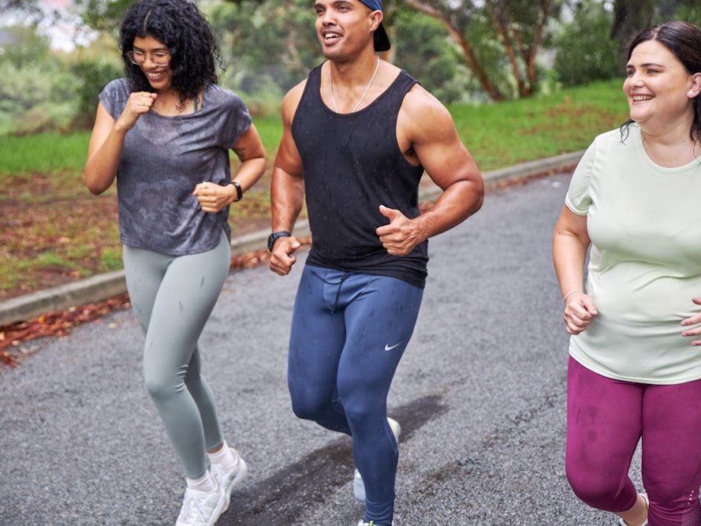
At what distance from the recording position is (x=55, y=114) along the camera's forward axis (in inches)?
1444

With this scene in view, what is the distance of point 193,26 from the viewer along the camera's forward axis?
3.45 m

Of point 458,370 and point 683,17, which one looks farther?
point 683,17

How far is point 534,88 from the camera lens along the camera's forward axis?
25.1m

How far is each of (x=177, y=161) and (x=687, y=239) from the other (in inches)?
78.0

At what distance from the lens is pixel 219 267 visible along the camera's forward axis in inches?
137

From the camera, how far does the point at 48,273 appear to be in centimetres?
729

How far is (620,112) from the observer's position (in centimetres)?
1689

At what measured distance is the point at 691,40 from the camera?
238cm

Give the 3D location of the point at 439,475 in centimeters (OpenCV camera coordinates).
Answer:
(41, 97, 381)

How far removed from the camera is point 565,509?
3.40 m

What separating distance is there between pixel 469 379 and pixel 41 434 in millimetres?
2419

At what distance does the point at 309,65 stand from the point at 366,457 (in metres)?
36.6

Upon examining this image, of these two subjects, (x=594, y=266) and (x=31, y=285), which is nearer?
(x=594, y=266)

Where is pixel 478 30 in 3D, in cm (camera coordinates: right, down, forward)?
(396, -721, 2578)

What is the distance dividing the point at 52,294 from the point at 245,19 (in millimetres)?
32058

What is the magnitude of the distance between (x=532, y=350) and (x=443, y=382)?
2.34 ft

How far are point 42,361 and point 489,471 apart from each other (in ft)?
10.9

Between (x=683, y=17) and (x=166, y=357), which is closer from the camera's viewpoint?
(x=166, y=357)

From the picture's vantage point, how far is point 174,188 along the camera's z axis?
341cm

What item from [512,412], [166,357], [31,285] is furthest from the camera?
[31,285]

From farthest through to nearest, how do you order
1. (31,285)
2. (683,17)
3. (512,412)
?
(683,17) > (31,285) > (512,412)

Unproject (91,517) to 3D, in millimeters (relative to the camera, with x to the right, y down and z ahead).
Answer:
(-1126, 1106, 3645)
